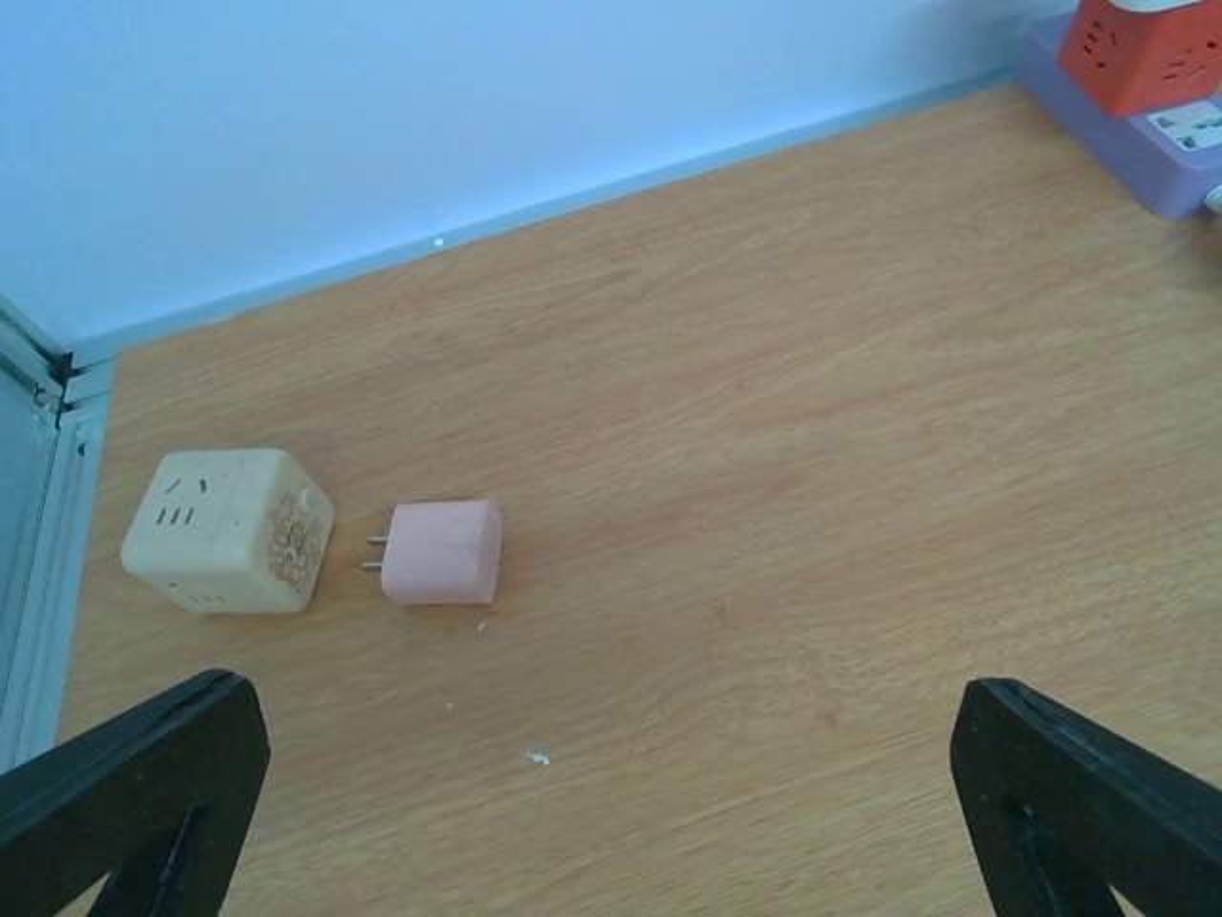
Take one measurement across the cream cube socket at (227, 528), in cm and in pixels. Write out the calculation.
True size: about 7.0 cm
Edge pixels: (227, 449), (227, 612)
Size in pixels = 612 - 449 = 163 px
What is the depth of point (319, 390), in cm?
40.6
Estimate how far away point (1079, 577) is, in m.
0.291
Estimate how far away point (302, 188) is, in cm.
43.9
